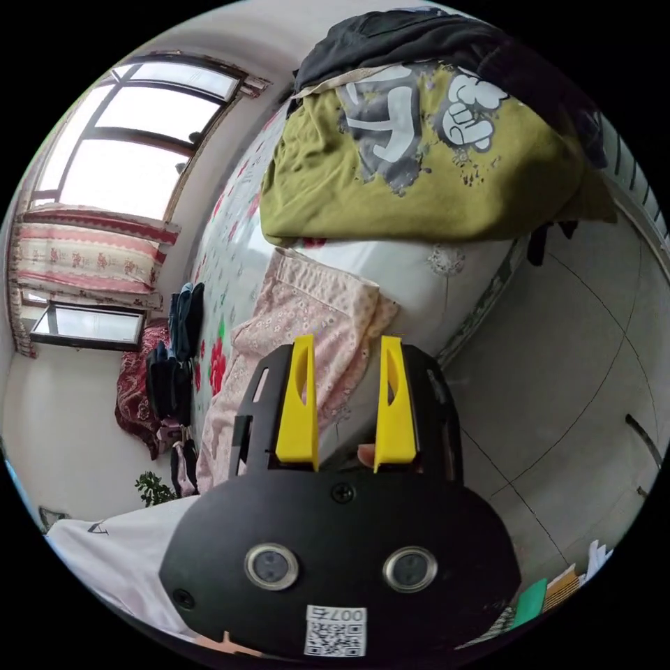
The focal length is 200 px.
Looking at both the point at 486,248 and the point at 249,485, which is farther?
the point at 486,248

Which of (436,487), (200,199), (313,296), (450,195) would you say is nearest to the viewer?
(436,487)

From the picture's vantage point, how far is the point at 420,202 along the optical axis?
13.4 cm

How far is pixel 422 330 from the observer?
0.525 ft

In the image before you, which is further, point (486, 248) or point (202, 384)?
point (202, 384)

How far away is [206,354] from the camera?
0.612 m

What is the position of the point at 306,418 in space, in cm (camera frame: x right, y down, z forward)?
(-1.0, 2.9, 7.2)

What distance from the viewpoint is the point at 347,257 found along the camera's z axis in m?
0.205

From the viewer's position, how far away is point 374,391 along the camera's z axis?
0.188 meters

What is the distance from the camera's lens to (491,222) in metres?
0.095

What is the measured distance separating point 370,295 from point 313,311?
0.080m

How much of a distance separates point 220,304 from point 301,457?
1.920 ft

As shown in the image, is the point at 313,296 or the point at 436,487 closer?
the point at 436,487

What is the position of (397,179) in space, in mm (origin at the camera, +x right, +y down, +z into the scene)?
(63, -159, 147)

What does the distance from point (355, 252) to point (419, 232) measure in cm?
7.4

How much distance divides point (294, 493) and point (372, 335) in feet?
0.462

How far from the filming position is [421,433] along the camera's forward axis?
0.064 m

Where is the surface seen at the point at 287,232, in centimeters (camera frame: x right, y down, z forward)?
(-6.5, -16.0, 25.6)

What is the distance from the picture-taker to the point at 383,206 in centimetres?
16.1

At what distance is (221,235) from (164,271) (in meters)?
1.218

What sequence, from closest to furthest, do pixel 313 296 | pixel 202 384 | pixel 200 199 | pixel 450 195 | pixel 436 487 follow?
pixel 436 487, pixel 450 195, pixel 313 296, pixel 202 384, pixel 200 199

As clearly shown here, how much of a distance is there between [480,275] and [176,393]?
122.4 cm

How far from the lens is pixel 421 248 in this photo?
148 mm
